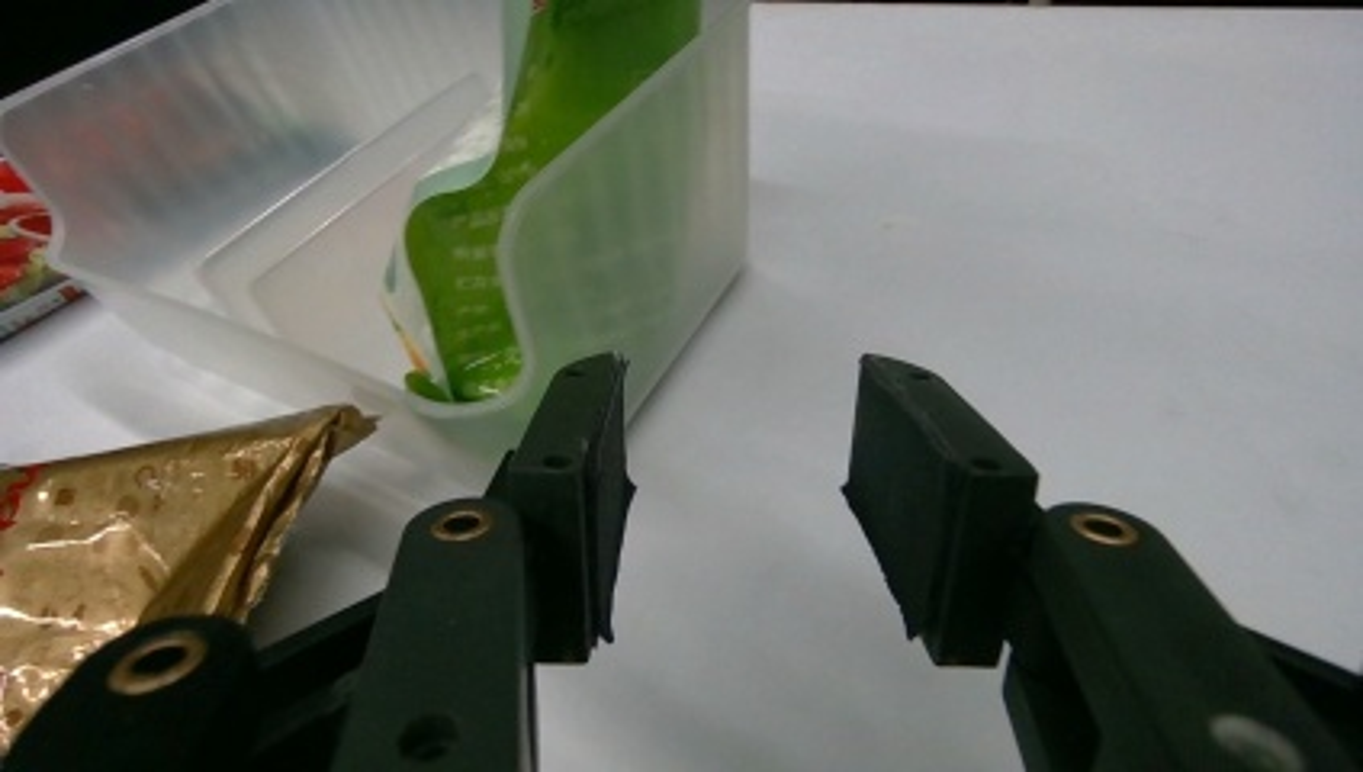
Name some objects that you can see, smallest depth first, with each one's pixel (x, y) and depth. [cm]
- green snack bag: [445, 297]; 14.0 cm
- gold foil snack bag: [91, 548]; 16.6 cm
- translucent plastic bin: [233, 181]; 29.8 cm

